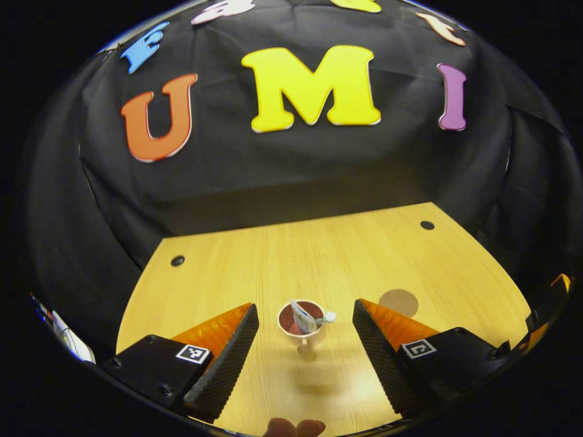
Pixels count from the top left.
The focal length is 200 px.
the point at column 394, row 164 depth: 50 cm.
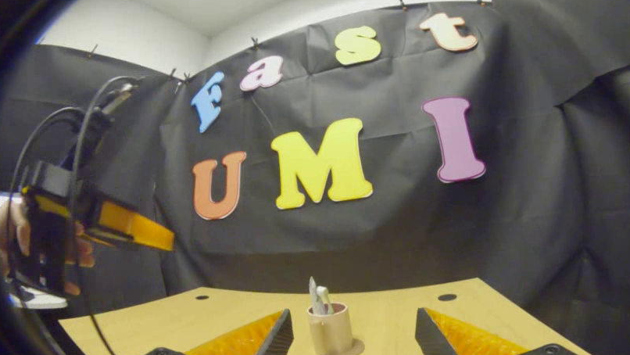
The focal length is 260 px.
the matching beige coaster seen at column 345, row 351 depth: 33 cm.
